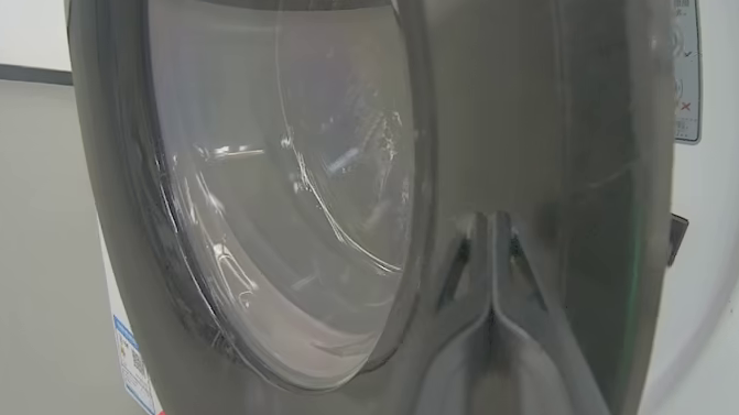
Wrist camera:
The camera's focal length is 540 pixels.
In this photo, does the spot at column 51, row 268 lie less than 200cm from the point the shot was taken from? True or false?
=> true
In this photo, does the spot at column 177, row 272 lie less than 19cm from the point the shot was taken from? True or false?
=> false
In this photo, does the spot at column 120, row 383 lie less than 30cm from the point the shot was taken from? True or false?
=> false
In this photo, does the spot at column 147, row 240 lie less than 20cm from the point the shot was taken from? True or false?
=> false
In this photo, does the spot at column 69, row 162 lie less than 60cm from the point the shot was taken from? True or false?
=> false
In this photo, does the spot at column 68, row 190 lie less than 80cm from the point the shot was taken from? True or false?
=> false
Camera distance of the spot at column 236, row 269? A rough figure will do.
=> Roughly 38cm from the viewpoint.
